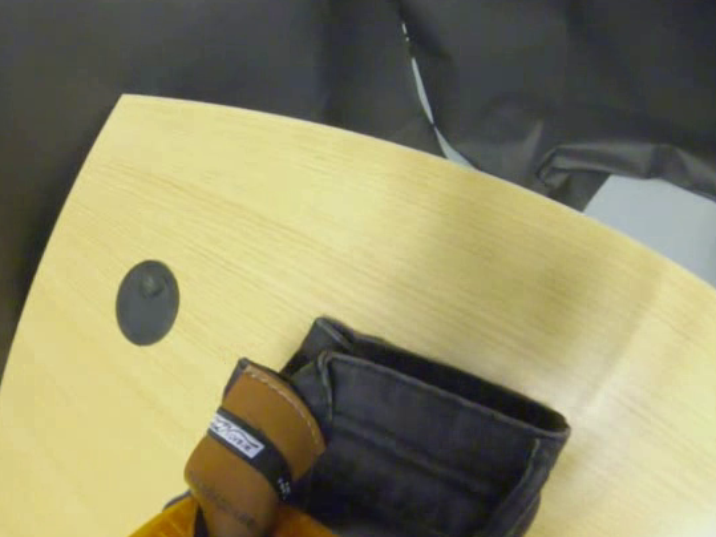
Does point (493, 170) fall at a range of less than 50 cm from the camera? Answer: no
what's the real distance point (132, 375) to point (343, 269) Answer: 14.7 cm
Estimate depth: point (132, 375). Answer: 22.0 cm
